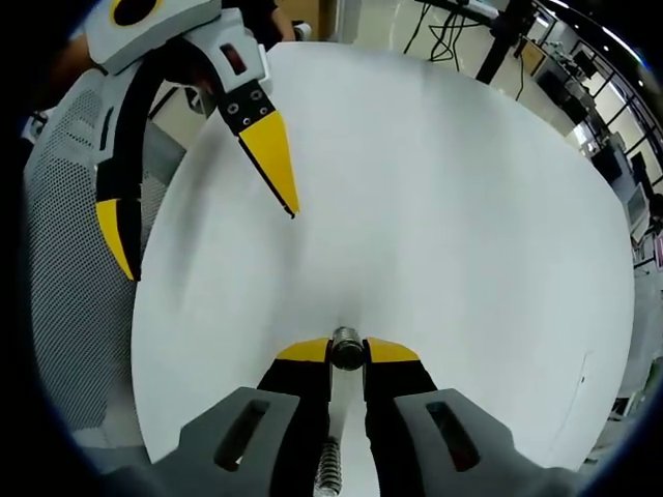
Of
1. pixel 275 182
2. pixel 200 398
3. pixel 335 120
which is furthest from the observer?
pixel 335 120

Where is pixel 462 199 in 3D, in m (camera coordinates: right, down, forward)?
(0.110, -0.041, 0.172)

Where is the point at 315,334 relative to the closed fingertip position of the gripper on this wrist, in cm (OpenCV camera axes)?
(-2.0, -0.2, 1.1)

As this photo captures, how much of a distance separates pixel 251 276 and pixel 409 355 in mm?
116

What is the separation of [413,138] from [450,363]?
203 millimetres

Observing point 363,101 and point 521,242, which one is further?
point 363,101

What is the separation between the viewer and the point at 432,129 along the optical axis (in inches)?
7.69

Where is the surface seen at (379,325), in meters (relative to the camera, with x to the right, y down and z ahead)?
(0.027, 0.054, 0.140)

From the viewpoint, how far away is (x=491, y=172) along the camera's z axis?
0.185m

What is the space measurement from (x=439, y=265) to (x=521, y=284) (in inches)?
3.83

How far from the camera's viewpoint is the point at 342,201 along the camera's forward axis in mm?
165

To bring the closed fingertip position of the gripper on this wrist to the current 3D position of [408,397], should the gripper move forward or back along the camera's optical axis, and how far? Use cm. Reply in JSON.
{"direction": "back", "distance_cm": 7.1}

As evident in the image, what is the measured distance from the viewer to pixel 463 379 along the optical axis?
128mm

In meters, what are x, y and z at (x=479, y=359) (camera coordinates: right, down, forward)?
(0.112, 0.092, 0.133)

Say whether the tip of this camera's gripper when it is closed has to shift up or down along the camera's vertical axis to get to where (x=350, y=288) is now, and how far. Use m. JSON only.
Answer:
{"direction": "up", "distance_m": 0.033}

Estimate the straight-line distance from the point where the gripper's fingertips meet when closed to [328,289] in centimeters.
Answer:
4.0

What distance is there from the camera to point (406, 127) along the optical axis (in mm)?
193

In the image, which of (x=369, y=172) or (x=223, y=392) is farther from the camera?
(x=369, y=172)

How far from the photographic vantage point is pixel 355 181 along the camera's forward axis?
0.171 meters

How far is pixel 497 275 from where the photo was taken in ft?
0.502

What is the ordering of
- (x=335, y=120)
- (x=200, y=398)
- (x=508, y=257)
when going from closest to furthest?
(x=200, y=398)
(x=508, y=257)
(x=335, y=120)

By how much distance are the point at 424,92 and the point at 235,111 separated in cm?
25.0

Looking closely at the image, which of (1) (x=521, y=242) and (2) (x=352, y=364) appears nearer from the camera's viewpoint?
(2) (x=352, y=364)

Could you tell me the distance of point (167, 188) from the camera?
0.176 metres

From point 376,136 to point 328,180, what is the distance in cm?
6.9

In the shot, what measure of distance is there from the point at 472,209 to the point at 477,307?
3.35 inches

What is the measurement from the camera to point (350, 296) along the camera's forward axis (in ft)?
0.477
